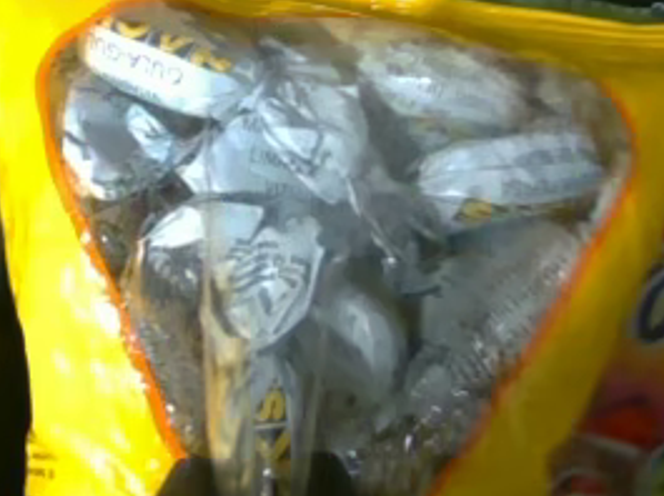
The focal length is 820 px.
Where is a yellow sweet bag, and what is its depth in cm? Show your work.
Pixel: (191, 61)
Opposite edges: (16, 294), (635, 287)
Span in the image = sqrt((635 - 16)^2 + (294 - 287)^2) = 619 px
Physical span: about 8.1 cm
Depth = focal length * physical span / span in the image = 820 * 8.1 / 619 = 10.7 cm
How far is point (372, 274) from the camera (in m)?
0.098
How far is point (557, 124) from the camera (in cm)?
10.7
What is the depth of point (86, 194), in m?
0.104
